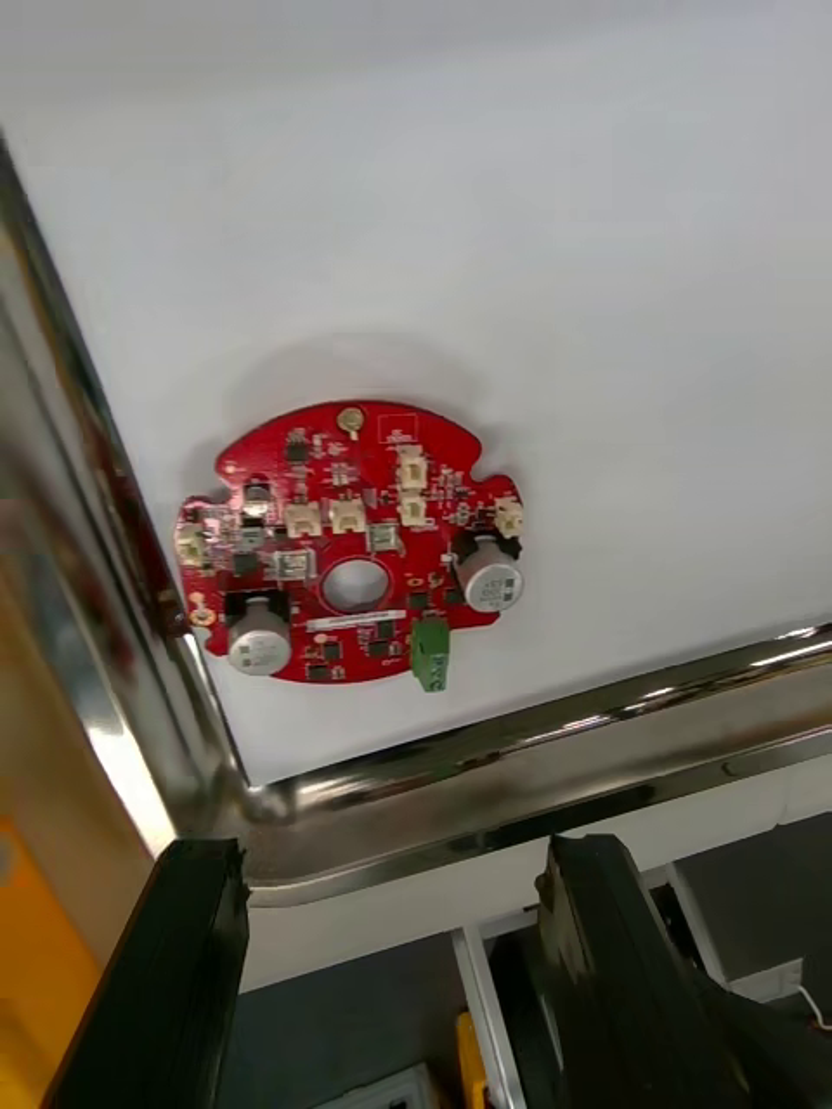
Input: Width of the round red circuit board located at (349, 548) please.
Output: 9.1 centimetres
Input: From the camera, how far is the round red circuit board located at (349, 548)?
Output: 18.3 centimetres
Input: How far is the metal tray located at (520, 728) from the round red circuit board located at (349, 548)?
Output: 9.4 centimetres
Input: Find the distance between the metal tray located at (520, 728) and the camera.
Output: 23.0 centimetres
